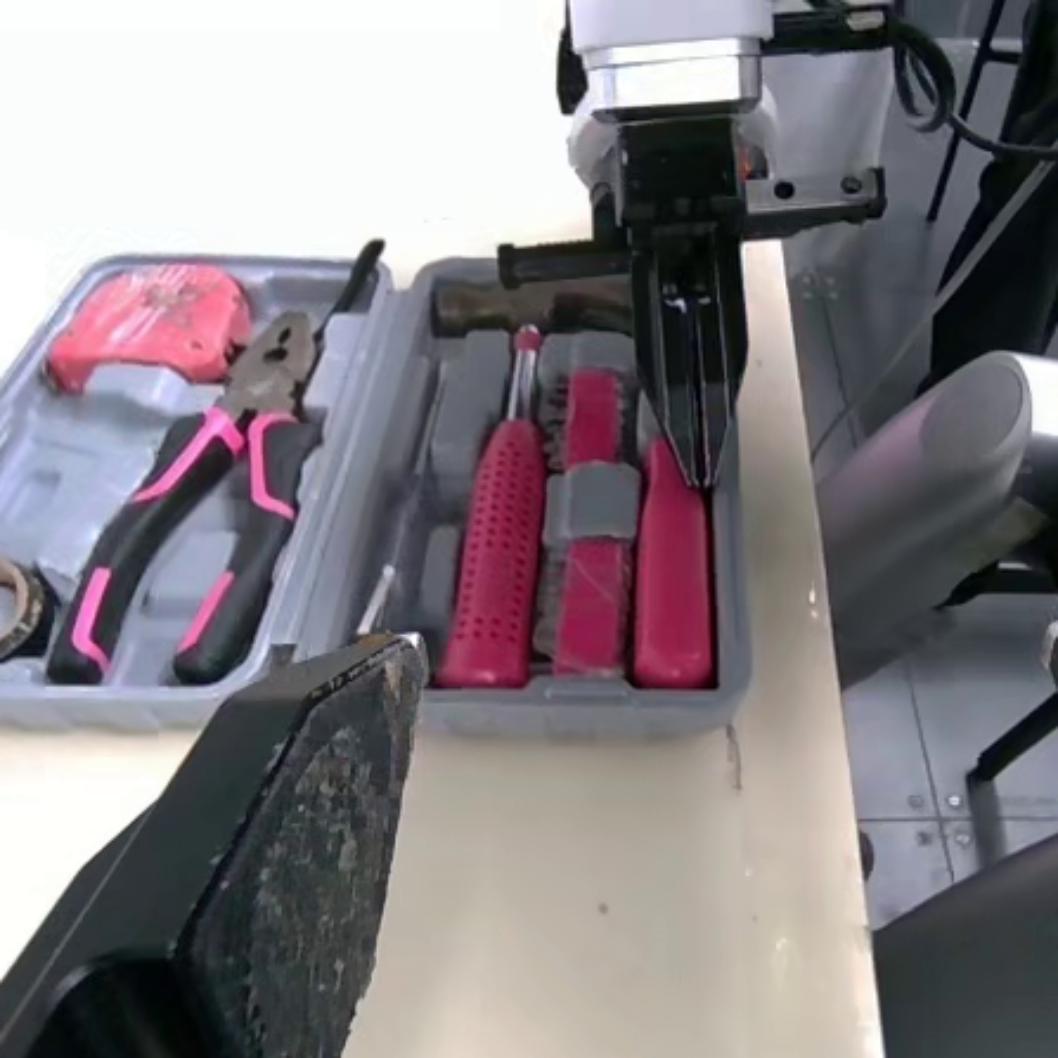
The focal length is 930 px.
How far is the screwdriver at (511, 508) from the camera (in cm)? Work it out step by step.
Physical size ≈ 2.1 cm
Endpoints: (472, 505), (543, 512)
Apparent size = √((543 - 472)² + (512 - 505)²) = 71 px
Depth = focal length · physical size / apparent size = 930 · 2.1 / 71 = 27.5 cm
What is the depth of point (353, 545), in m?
0.265
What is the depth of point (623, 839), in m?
0.229
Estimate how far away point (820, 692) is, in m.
0.259
